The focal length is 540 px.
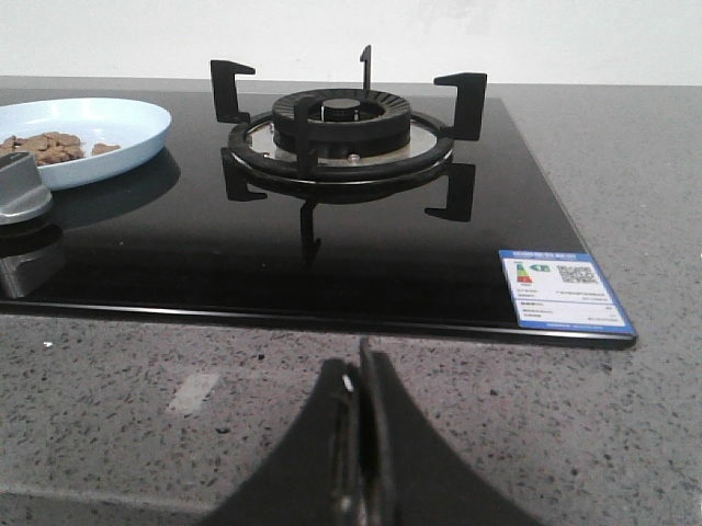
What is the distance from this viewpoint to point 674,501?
16.4cm

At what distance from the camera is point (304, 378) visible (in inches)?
8.29

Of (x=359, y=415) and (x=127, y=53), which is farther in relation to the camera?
(x=127, y=53)

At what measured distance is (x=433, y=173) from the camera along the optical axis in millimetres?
379

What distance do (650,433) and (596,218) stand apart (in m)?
0.174

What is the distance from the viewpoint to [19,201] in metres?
0.294

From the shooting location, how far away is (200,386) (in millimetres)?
208

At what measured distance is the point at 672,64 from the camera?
0.641 m

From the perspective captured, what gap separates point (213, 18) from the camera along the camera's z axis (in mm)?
664

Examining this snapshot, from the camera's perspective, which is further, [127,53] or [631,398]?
[127,53]

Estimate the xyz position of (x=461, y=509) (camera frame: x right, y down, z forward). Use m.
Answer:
(0.013, 0.030, 0.063)

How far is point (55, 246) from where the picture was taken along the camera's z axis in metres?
0.290

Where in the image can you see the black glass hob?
[275,252]

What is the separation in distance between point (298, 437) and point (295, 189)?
0.285m

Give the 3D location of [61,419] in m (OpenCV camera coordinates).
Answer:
(-0.102, 0.060, 0.195)

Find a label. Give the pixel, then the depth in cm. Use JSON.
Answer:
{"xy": [567, 289], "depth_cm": 24.7}

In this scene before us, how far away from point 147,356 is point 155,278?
0.163 ft

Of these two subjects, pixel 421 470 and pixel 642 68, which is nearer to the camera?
pixel 421 470

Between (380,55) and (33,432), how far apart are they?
0.586 meters
